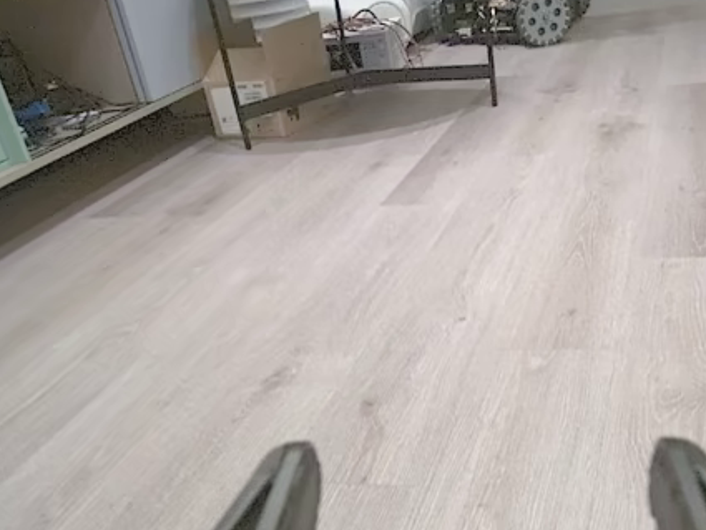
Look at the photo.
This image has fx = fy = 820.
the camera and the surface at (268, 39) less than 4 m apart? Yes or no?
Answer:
yes
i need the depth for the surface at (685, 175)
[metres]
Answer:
1.70 m
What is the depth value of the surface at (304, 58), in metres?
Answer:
2.63 m
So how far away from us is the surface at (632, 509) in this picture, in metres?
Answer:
0.83 m
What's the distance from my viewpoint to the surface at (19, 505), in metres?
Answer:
1.08 m
